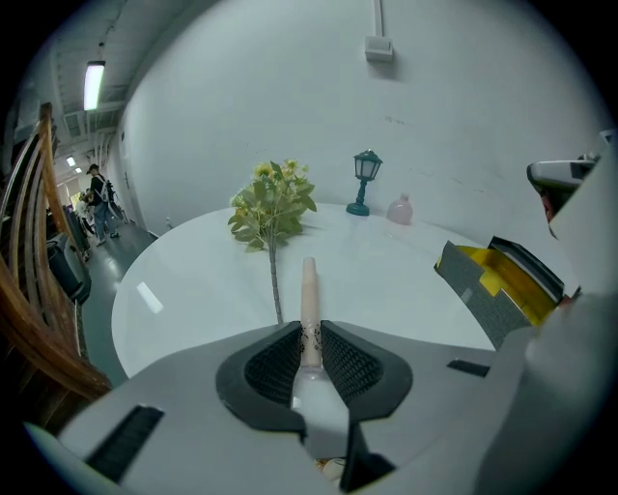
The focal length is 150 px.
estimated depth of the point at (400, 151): 38 centimeters
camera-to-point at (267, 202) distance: 23 centimeters
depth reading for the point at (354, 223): 36 centimeters
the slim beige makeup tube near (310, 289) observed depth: 13 centimeters
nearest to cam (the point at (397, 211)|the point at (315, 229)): The point at (315, 229)
